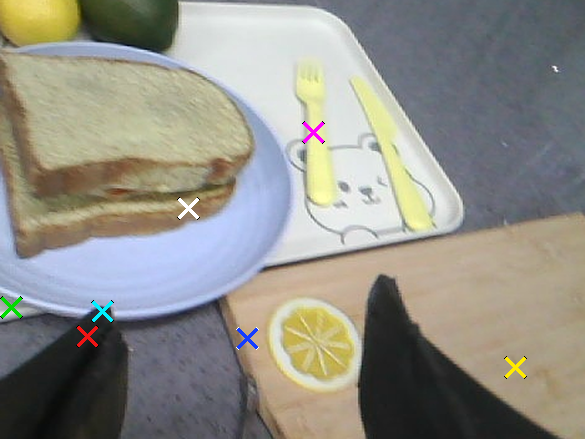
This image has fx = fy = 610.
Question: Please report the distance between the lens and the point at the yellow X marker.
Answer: 40.0cm

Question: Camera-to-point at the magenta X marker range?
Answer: 47.7cm

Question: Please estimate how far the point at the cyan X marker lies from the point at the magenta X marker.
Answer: 38.1cm

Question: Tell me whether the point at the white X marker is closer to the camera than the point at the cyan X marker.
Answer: no

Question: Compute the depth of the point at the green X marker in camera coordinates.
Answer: 31.6cm

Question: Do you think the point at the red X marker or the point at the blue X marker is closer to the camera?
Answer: the point at the red X marker

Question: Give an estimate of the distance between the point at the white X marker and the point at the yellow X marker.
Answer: 22.9cm

